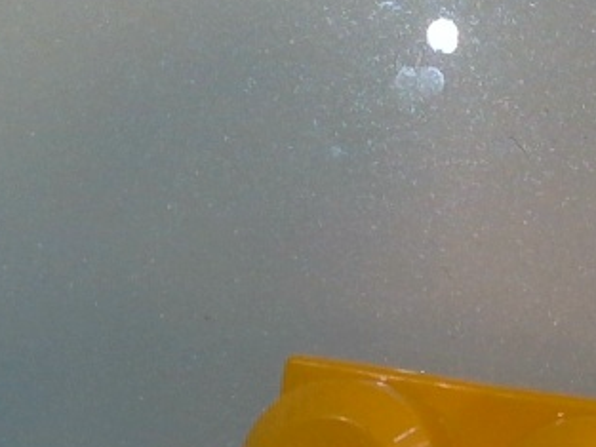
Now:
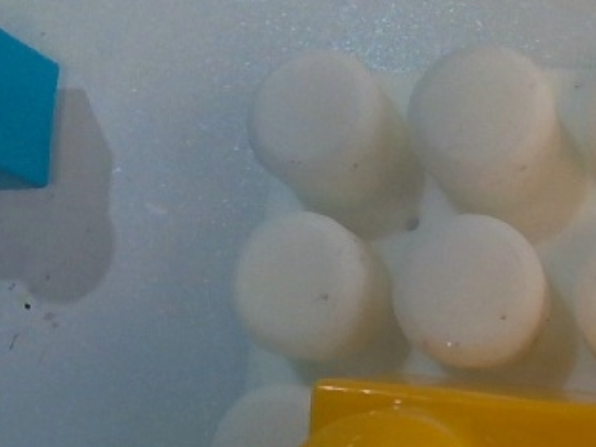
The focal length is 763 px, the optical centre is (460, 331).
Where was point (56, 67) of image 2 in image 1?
out of view
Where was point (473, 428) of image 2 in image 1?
moved
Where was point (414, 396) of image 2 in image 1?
moved
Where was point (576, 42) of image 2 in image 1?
out of view
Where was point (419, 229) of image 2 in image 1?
out of view
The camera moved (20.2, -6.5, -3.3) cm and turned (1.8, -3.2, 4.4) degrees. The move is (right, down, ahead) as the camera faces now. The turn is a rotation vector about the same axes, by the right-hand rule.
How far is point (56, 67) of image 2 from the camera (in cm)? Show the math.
Same point in image 1: out of view, so can't triangulate
Estimated depth ≈ 17.6 cm
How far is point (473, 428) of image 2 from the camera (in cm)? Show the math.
Same point in image 1: it moved, so can't triangulate
Estimated depth ≈ 8.9 cm
